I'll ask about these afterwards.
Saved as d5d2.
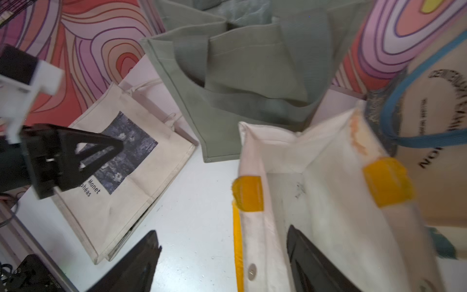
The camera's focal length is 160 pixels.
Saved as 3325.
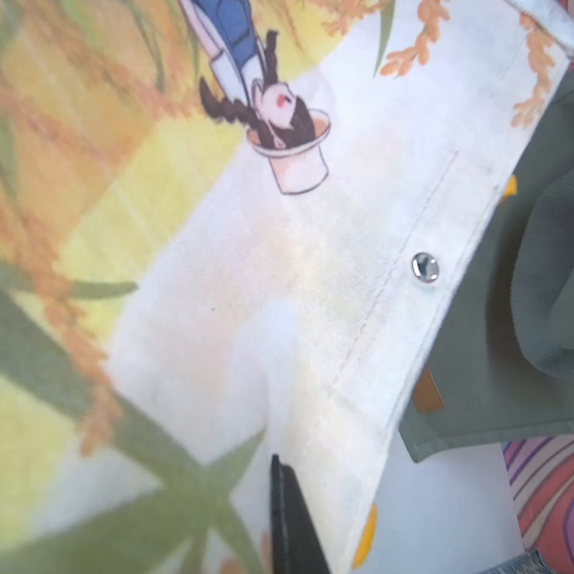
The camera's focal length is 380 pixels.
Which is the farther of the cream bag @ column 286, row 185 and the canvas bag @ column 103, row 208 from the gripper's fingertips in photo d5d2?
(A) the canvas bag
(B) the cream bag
(A) the canvas bag
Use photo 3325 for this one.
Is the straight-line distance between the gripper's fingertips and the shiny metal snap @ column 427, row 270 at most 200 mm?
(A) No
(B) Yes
(B) Yes
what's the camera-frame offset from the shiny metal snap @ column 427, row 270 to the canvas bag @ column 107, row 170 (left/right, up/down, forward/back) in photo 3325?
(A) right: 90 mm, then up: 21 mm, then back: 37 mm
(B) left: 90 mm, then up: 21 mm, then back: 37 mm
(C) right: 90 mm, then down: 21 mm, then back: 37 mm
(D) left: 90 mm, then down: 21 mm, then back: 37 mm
(B) left: 90 mm, then up: 21 mm, then back: 37 mm
